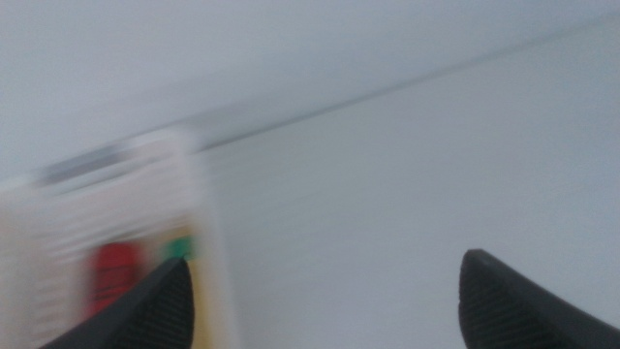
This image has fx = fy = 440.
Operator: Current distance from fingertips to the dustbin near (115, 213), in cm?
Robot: 36.6 cm, roughly.
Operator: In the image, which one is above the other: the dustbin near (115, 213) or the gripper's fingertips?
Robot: The dustbin near (115, 213) appears above the gripper's fingertips in the image.
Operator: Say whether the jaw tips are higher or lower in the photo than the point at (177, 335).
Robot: In the photo, the jaw tips appear higher than the point at (177, 335).
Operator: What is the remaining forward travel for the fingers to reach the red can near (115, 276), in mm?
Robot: About 274 mm, forward only.
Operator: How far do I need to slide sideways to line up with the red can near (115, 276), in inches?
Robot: Around 7.8 in left.
